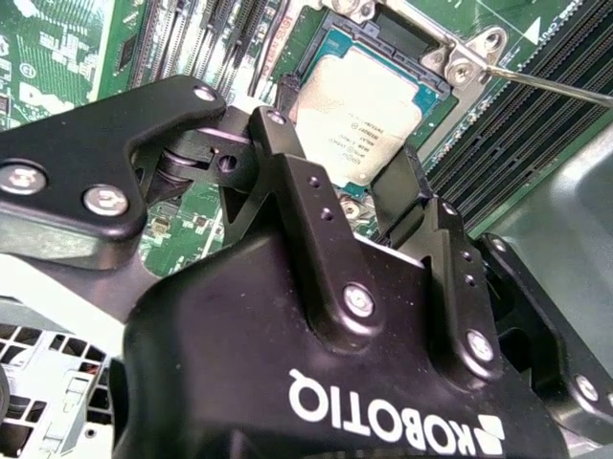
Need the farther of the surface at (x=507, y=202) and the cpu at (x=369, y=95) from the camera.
The surface at (x=507, y=202).
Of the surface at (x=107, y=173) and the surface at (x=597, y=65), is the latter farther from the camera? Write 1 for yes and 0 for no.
1
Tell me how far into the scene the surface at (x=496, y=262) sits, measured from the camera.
Approximately 0.10 m.
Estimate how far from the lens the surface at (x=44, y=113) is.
Approximately 0.15 m.
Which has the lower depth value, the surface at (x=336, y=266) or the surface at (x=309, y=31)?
The surface at (x=336, y=266).
